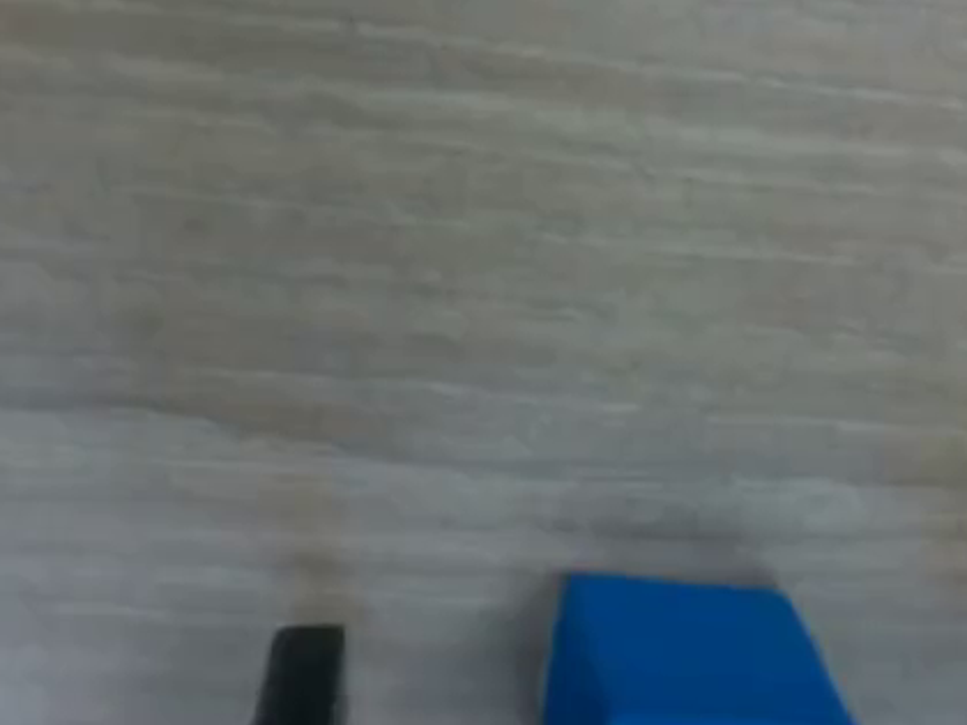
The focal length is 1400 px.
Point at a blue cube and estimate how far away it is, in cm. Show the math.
Position in the image: (655, 657)
Edge pixels: (551, 653), (818, 653)
Span in pixels = 818 - 551 = 267 px
Physical span ≈ 2.8 cm
Distance from the camera = focal length · physical span / span in pixels = 1400 · 2.8 / 267 = 14.7 cm
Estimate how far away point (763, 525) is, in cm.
15.9
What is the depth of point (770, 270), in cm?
15.1
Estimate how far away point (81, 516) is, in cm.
15.3
